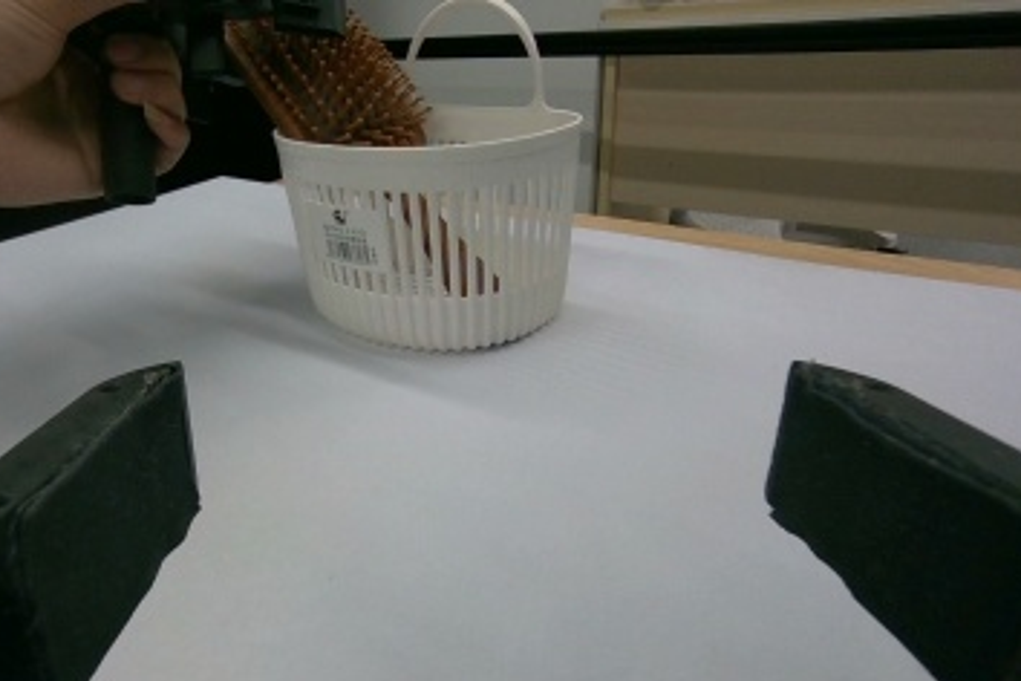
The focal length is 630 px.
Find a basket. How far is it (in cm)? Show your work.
Pixel: (451, 272)
Edges: (292, 211), (577, 151)
Size in the image = √((577 - 292)² + (211 - 151)²) = 291 px
Physical size ≈ 14.2 cm
Depth = focal length × physical size / size in the image = 630 × 14.2 / 291 = 30.7 cm
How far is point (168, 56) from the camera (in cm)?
30.4
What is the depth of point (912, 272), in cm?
38.3
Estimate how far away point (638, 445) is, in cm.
24.1
